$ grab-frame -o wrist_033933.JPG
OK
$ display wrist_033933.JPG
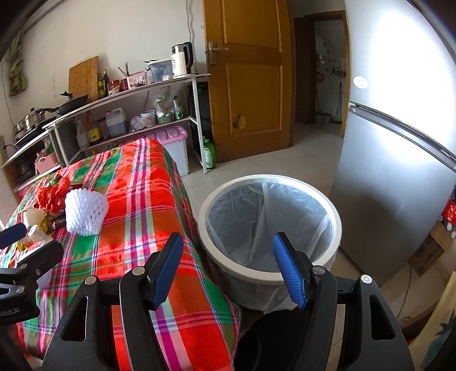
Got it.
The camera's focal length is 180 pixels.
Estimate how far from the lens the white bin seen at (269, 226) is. 39.6 cm
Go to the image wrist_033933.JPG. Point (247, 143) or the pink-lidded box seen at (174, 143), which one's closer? the pink-lidded box seen at (174, 143)
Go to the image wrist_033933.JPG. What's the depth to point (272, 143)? 152.6 cm
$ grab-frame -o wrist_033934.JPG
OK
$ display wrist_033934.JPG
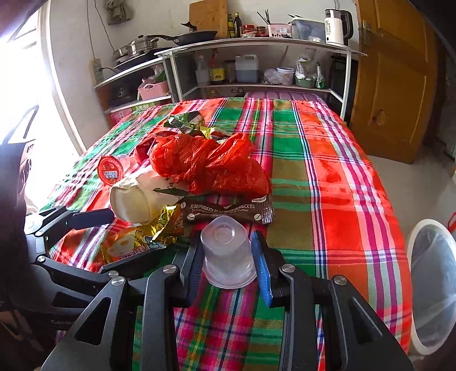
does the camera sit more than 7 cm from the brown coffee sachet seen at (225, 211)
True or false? true
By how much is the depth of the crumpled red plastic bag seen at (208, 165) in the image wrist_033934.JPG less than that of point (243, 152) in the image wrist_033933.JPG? 131.0 cm
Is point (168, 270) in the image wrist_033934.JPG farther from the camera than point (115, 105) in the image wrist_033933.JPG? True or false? false
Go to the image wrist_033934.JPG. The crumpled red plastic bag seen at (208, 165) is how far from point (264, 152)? 10.5 cm
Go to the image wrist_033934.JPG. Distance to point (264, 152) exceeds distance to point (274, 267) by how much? 14.6 cm
